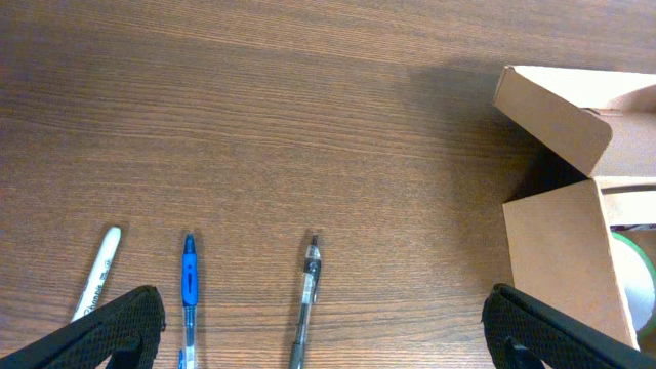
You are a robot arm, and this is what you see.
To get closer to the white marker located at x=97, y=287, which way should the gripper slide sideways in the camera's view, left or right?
left

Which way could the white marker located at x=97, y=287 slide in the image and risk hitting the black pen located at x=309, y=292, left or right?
right

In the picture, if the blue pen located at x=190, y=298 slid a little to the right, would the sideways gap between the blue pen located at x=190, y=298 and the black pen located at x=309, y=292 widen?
no

